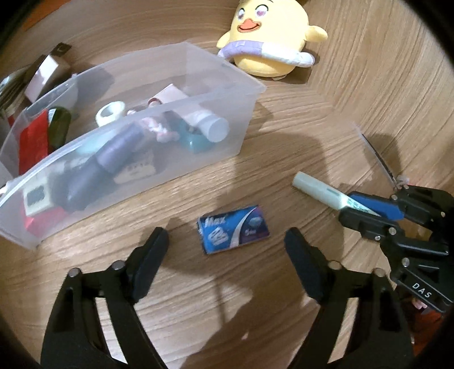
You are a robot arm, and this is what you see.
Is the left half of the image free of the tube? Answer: Yes.
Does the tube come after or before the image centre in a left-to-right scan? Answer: After.
